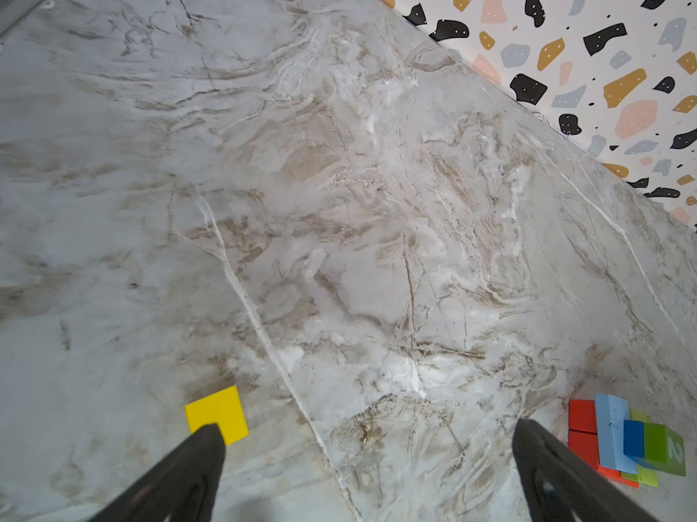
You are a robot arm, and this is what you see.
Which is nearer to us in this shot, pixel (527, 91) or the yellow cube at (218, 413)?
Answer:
the yellow cube at (218, 413)
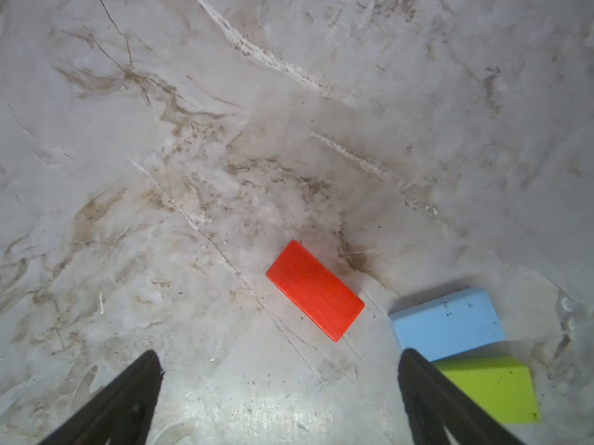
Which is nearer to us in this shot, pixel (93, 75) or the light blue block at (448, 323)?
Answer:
the light blue block at (448, 323)
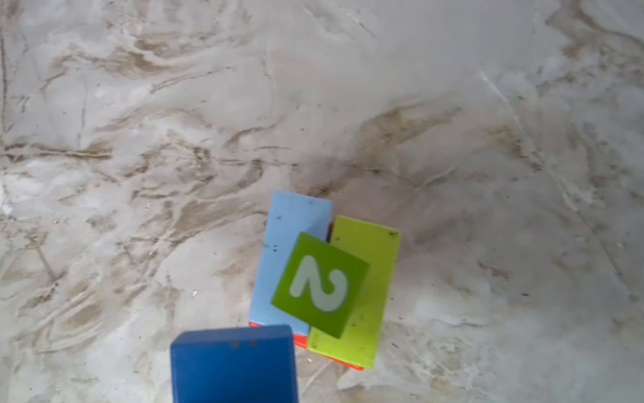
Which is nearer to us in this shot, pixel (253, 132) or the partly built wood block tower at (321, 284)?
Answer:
the partly built wood block tower at (321, 284)
